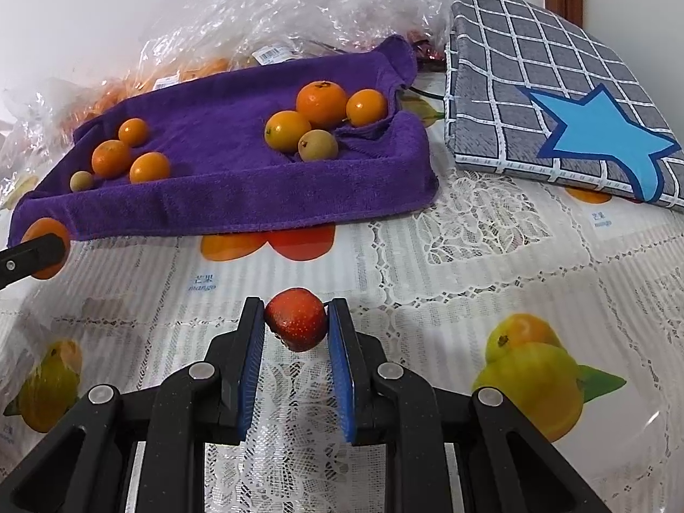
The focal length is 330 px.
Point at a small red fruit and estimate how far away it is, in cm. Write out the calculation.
Location: (296, 318)
Edge pixels: (275, 295), (321, 341)
Size in pixels = √((321 − 275)² + (341 − 295)²) = 65 px
Real size ≈ 2.3 cm
Distance = focal length × real size / size in pixels = 330 × 2.3 / 65 = 11.7 cm
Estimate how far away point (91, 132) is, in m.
0.326
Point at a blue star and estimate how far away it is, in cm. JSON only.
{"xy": [558, 94], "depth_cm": 21.1}
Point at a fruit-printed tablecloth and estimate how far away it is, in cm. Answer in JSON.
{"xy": [451, 288], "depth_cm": 14.5}
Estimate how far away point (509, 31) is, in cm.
26.3
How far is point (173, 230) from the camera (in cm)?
20.9
